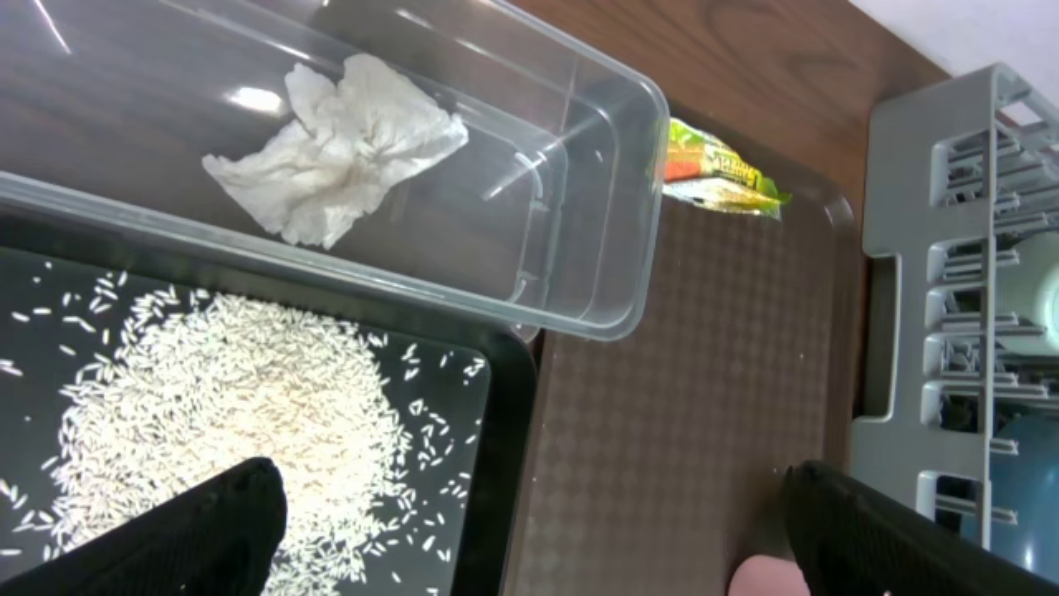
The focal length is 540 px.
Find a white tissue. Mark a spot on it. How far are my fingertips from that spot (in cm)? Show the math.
Where the fingertips would meet: pixel (527, 489), depth ≈ 9.5 cm
White tissue: pixel (369, 133), depth ≈ 27.1 cm
Ahead = object depth - fingertip depth = 27.1 - 9.5 = 17.6 cm
Right of the fingertips ≈ -8.2 cm
Down from the fingertips ≈ -11.8 cm
Straight-line distance = √(ahead² + right² + down²) = √(17.6² + (-8.2)² + (-11.8)²) = 22.7 cm
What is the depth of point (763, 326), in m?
0.433
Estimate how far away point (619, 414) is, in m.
0.361
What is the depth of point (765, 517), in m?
0.415
